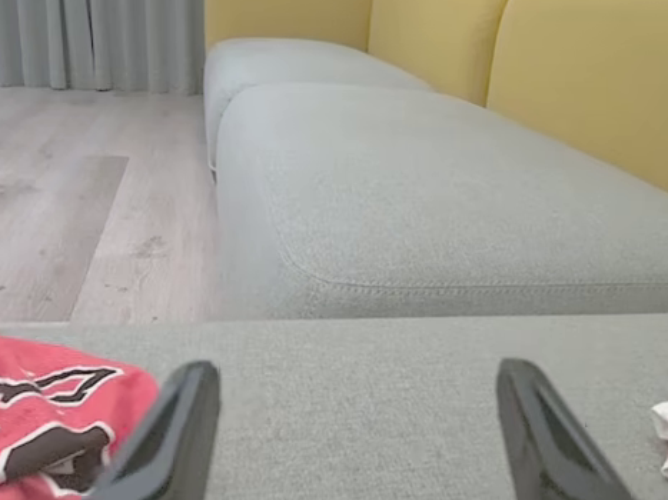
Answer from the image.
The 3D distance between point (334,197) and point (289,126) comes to 0.352 meters.
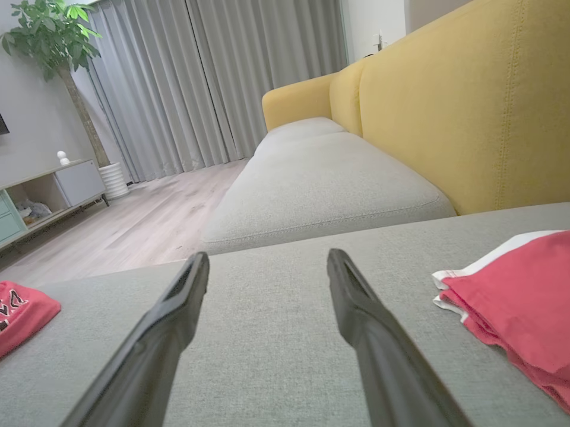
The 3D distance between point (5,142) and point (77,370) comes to 2.997 meters.
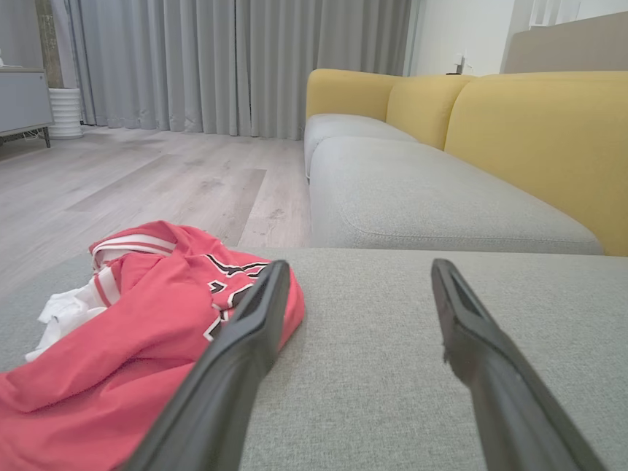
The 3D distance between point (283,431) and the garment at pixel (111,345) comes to 0.113 meters.
